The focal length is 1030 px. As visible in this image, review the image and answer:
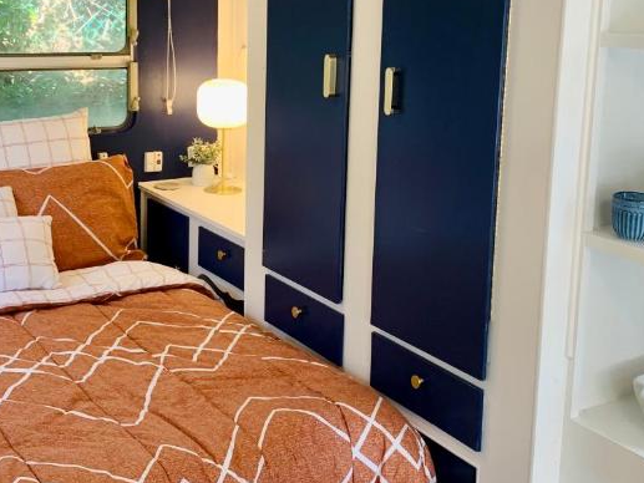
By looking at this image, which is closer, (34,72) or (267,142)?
(267,142)

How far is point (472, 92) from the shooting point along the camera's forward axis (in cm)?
214

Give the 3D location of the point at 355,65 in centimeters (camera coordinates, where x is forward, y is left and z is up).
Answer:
(248, -8, 43)

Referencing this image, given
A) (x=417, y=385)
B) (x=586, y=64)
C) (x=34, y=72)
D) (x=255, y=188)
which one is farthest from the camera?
(x=34, y=72)

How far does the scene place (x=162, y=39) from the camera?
4.06 metres

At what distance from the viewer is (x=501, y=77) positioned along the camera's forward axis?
206 centimetres

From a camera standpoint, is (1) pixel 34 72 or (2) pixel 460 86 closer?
(2) pixel 460 86

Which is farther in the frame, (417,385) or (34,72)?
(34,72)

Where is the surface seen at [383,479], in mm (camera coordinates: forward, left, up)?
(2324, -135, -527)

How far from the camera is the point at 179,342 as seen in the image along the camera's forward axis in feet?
8.99

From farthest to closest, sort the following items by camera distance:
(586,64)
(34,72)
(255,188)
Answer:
(34,72), (255,188), (586,64)

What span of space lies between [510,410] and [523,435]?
0.19 feet

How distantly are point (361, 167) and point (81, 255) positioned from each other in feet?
4.47

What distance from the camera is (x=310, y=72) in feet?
8.64

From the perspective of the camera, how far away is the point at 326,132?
2612 millimetres

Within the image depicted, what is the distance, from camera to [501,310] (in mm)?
2185

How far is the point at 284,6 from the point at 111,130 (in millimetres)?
1536

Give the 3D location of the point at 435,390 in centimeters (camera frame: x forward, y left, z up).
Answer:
(241, -26, -34)

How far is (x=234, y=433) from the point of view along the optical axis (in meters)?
2.26

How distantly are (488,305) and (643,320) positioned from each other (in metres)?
0.34

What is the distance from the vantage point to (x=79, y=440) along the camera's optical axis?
7.29ft

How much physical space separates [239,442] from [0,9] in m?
2.21

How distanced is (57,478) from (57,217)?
1566mm
